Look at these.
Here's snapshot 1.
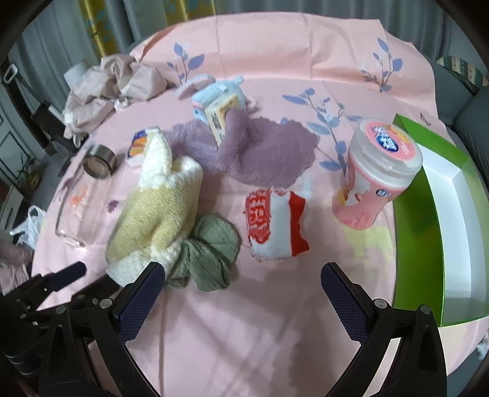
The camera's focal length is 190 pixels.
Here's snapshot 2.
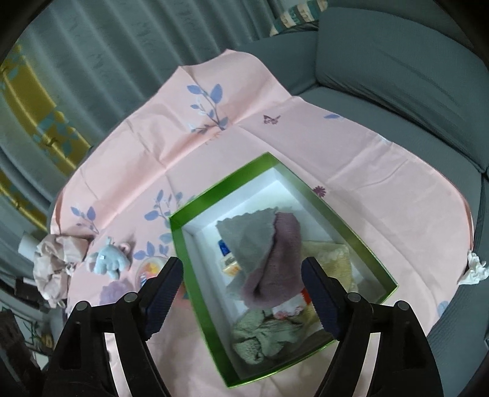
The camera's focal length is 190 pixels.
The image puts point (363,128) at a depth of 361 mm.
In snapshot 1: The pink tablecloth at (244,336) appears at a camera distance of 138 mm.
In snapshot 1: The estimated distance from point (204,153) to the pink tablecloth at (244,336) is 197 mm.
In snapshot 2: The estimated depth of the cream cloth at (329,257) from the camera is 191 mm.
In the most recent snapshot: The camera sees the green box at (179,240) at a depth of 283 mm.
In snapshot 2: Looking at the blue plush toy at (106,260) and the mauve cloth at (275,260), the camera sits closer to the mauve cloth.
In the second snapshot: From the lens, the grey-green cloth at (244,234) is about 215 mm away.
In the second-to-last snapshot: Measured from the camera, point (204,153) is 212 mm away.
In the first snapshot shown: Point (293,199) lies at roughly 167 mm from the camera.
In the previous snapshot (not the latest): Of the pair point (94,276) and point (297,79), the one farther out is point (297,79).
